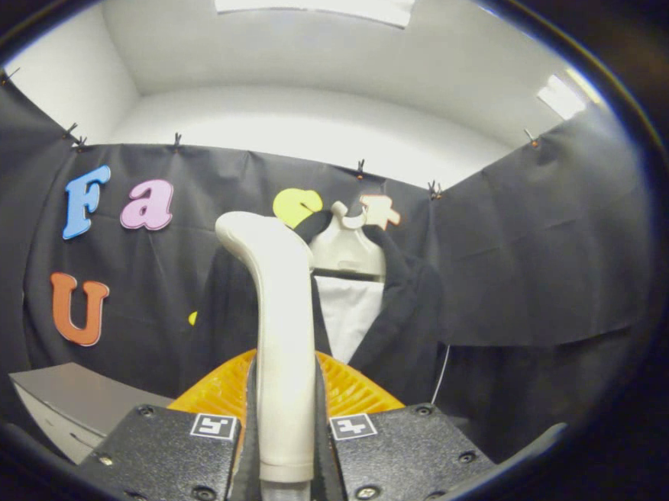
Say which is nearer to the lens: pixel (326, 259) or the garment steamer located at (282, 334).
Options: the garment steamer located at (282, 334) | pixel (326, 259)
the garment steamer located at (282, 334)
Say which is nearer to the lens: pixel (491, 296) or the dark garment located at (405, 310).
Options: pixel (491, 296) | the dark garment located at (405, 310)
the dark garment located at (405, 310)
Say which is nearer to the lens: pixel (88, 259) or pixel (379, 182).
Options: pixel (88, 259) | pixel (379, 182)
pixel (88, 259)
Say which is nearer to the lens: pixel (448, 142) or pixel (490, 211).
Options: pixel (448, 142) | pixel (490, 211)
pixel (490, 211)
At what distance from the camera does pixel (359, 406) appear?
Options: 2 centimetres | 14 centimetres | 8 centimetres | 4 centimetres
8 centimetres
